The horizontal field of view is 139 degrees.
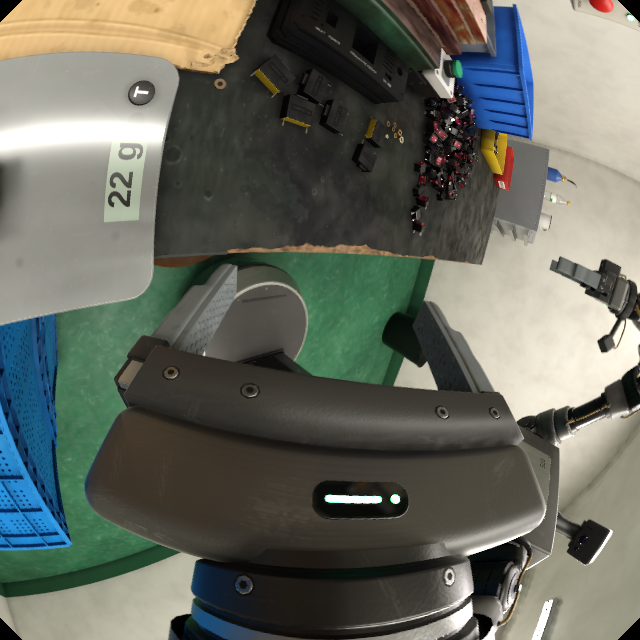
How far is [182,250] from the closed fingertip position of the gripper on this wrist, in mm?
123

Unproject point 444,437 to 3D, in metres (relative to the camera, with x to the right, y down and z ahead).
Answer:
(0.031, 0.029, 0.056)

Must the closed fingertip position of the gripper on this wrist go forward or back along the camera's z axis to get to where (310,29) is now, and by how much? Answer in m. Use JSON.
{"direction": "back", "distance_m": 0.036}

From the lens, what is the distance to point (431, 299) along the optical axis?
2347 millimetres

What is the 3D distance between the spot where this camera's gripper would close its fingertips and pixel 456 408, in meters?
0.10

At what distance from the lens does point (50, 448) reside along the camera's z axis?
1.051ft

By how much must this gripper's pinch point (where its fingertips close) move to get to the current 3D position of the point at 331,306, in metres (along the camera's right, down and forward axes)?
(0.065, -0.070, 1.471)

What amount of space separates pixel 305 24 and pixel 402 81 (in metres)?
0.15

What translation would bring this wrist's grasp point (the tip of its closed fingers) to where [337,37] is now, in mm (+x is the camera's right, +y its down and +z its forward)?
(9, -232, -19)

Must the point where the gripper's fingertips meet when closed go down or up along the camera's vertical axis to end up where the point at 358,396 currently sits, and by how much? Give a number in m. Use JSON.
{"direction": "down", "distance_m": 0.033}

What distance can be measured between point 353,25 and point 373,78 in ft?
0.21

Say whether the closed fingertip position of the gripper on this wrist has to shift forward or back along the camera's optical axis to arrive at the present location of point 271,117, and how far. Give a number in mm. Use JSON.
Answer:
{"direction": "forward", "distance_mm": 25}

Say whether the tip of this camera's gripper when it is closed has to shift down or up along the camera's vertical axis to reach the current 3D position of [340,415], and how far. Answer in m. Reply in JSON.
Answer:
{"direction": "down", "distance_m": 0.036}

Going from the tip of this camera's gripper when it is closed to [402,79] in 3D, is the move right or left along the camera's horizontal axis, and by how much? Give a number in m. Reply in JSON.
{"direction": "right", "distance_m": 0.090}

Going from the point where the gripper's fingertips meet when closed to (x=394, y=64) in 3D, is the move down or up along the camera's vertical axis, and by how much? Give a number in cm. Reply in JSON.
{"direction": "up", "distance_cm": 27.2}

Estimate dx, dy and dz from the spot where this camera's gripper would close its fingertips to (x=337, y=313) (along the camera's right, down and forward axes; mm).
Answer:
(107, -28, 1547)

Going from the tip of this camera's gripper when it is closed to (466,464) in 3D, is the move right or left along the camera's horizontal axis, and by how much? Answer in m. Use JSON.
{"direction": "right", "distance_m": 0.028}

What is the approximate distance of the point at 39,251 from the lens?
0.290 ft

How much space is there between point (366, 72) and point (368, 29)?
0.06 meters

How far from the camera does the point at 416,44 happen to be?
0.511ft
